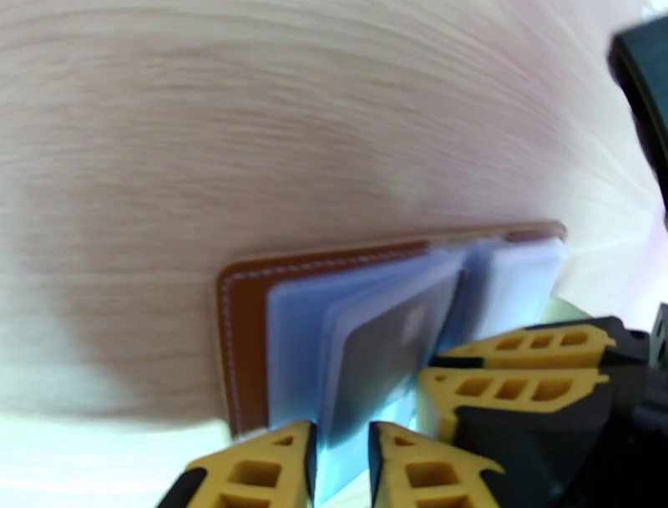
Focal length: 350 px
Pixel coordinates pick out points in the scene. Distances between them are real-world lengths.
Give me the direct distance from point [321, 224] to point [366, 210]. 1.2 cm
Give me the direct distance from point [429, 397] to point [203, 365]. 6.1 cm
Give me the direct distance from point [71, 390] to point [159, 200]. 5.7 cm
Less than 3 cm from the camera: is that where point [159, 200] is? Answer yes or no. no
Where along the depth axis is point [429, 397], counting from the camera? 9.0 cm
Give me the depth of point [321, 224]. 8.1 cm
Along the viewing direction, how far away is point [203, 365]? 8.2 cm
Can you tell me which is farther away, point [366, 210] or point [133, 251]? point [366, 210]
